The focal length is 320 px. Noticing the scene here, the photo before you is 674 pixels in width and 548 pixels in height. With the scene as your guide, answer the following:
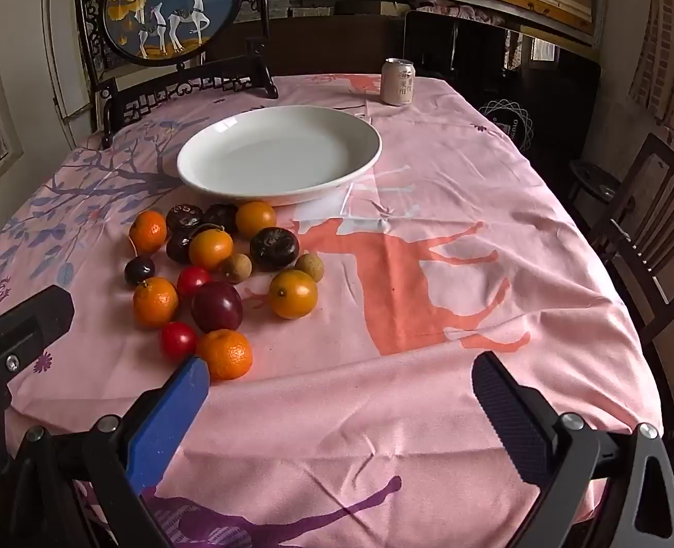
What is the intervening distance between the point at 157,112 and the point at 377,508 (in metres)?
0.771

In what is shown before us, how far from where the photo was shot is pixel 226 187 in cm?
33.7

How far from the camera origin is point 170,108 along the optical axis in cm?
57.2

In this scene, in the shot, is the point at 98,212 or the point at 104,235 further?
the point at 98,212

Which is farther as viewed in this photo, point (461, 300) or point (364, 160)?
point (364, 160)

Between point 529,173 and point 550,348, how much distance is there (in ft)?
0.895

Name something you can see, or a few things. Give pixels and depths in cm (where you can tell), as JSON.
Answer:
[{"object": "drink can", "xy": [397, 82], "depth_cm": 50.4}, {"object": "wooden chair", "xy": [655, 233]}, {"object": "dark plum", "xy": [216, 306], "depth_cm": 20.8}, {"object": "empty white plate", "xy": [278, 151], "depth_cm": 39.4}]

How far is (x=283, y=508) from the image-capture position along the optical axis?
0.137 metres

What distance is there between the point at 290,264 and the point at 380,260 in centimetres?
7.7

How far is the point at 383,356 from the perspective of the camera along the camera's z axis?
21.4cm

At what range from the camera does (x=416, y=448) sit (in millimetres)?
161

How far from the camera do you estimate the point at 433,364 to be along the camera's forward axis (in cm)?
19.4

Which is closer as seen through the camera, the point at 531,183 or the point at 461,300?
the point at 461,300

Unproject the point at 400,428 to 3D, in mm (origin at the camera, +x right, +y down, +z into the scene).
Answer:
(38, 92, 171)

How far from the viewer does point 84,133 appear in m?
1.111

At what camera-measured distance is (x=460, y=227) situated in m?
0.298

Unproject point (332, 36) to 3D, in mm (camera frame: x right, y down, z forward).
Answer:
(-21, -944, 1005)

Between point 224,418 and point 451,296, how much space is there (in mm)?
190
